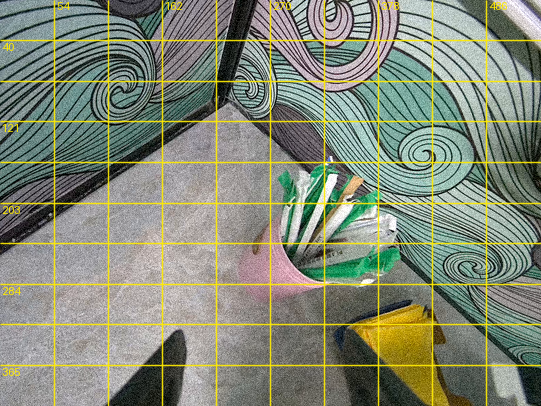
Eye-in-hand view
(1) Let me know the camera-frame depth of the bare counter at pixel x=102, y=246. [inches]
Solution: 12.5 inches
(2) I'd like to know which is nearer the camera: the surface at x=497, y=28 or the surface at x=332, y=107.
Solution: the surface at x=497, y=28
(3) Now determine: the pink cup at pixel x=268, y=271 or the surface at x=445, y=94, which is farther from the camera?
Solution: the surface at x=445, y=94
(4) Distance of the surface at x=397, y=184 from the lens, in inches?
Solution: 20.4 inches
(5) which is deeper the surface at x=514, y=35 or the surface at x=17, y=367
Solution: the surface at x=514, y=35
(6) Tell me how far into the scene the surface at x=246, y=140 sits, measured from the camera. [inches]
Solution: 20.6 inches
